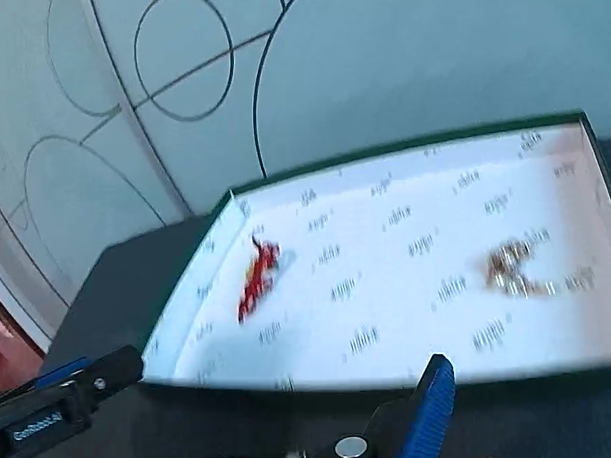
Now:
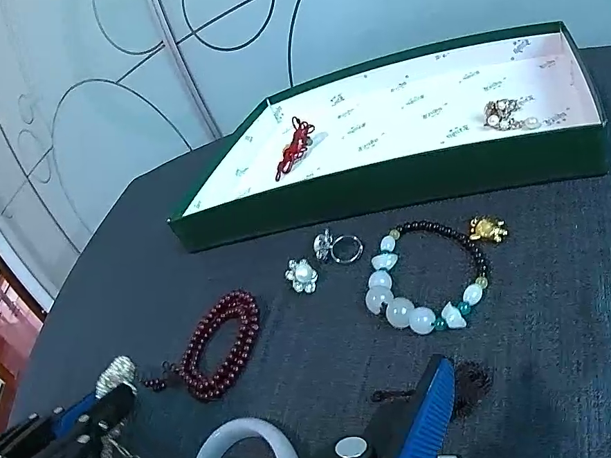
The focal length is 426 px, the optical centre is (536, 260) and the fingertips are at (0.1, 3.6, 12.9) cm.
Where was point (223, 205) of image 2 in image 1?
[181, 386]
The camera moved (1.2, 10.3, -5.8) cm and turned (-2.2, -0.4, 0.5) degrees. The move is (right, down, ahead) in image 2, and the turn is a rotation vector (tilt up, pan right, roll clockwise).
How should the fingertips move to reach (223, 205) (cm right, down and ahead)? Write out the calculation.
In image 1: (181, 386)
Lens distortion: too large to triangulate
Depth by eye ≈ 23.3 cm
Right of the camera ≈ -21.5 cm
Down from the camera ≈ -3.8 cm
Offset = (right, down, depth) - fingertips = (-21.5, -3.8, 23.3) - (0.1, 3.6, 12.9) = (-21.6, -7.4, 10.4) cm
Between the fingers? no
